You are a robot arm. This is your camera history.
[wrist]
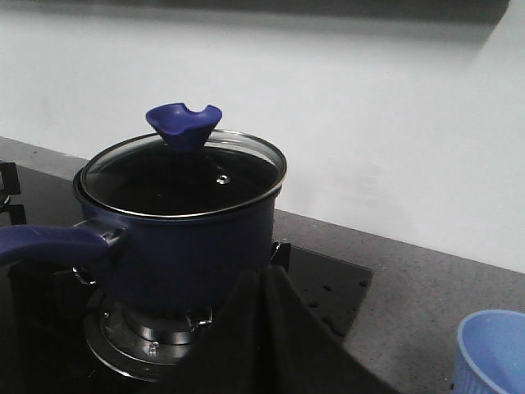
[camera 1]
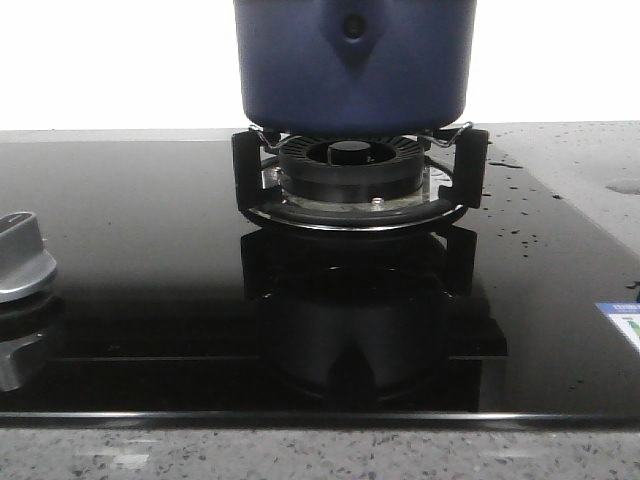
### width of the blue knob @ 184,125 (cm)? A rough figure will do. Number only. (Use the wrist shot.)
5

